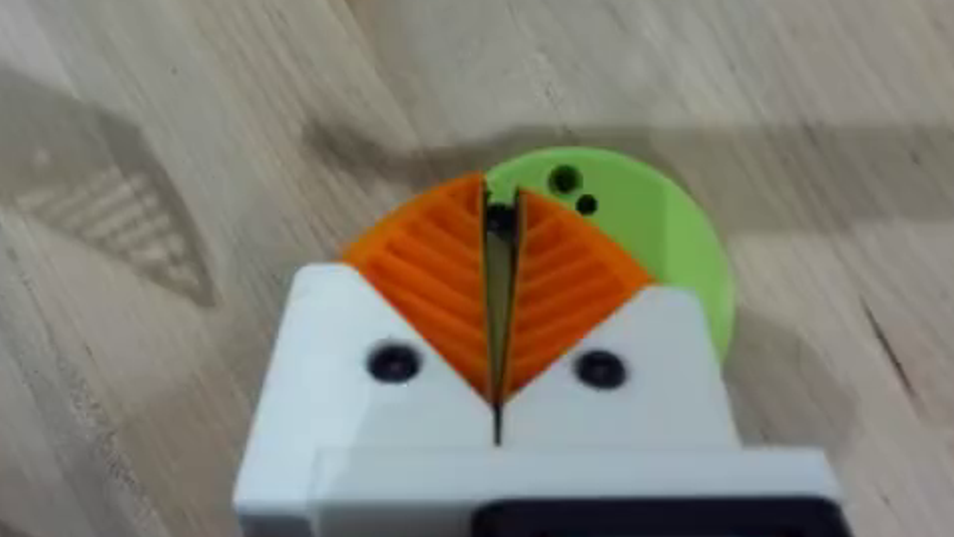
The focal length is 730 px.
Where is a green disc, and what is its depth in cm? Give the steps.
Position in the image: (612, 187)
Opposite edges: (528, 153), (732, 294)
Size in the image = √((732 - 528)² + (294 - 153)²) = 248 px
True size ≈ 6.8 cm
Distance = focal length · true size / size in the image = 730 · 6.8 / 248 = 20.0 cm
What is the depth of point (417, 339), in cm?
14.4
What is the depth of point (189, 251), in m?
0.236
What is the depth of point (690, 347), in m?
0.144
